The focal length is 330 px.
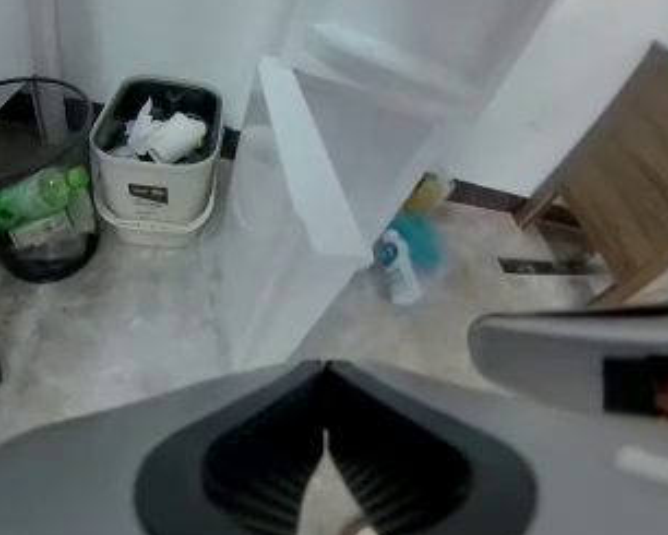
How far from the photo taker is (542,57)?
63.6cm

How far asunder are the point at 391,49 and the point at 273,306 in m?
0.326

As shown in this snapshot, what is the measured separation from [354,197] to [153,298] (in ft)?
1.295

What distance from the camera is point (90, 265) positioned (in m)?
0.499

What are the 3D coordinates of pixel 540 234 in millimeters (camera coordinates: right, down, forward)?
(765, -97, 1125)

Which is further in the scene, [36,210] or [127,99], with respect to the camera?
[127,99]

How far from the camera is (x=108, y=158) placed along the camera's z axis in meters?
0.374

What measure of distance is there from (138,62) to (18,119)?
0.380 meters

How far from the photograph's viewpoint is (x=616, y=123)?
0.758 meters

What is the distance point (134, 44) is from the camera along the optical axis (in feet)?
1.543

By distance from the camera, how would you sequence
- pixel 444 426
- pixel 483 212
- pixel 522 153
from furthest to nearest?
pixel 483 212
pixel 522 153
pixel 444 426

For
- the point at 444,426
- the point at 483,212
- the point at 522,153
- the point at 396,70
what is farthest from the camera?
the point at 483,212

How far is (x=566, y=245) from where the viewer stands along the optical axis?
3.800 ft

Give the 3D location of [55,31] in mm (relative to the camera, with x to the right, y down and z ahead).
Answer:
(-532, -423, 397)

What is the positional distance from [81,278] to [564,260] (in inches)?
55.44

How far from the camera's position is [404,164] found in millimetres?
533

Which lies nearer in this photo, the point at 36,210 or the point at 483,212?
the point at 36,210

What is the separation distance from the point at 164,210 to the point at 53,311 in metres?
0.253

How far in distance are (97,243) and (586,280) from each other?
57.95 inches

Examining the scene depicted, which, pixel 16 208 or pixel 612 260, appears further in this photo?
pixel 612 260

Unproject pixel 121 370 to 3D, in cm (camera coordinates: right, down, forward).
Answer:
(-31.7, 16.8, 44.9)

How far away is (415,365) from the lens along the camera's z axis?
2.147 feet

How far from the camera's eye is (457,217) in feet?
3.215
